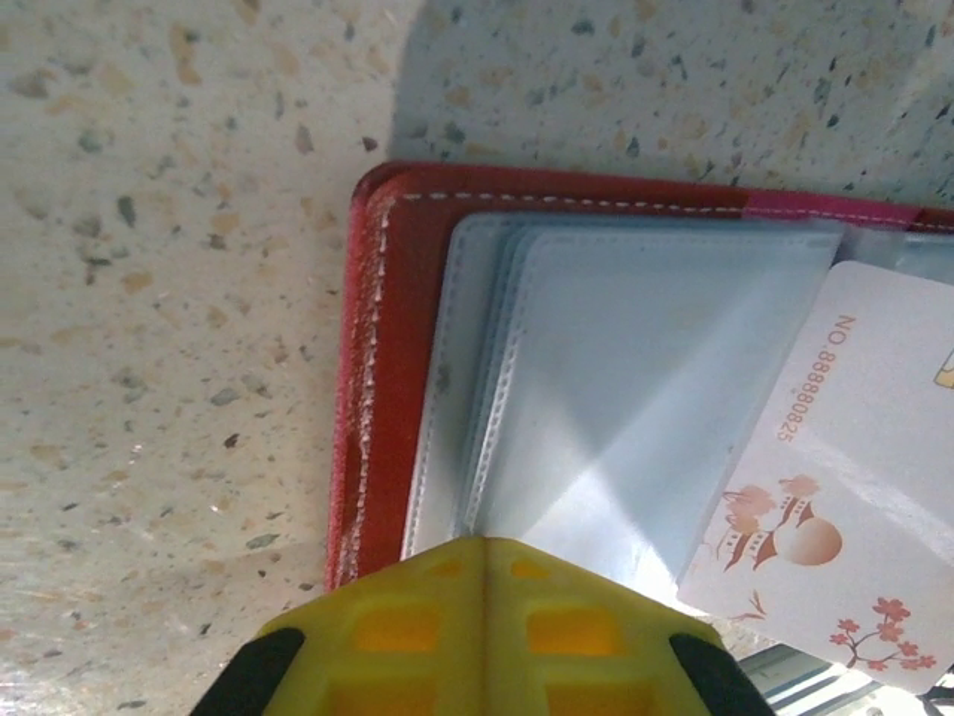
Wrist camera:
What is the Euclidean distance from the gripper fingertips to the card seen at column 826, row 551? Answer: 72 millimeters
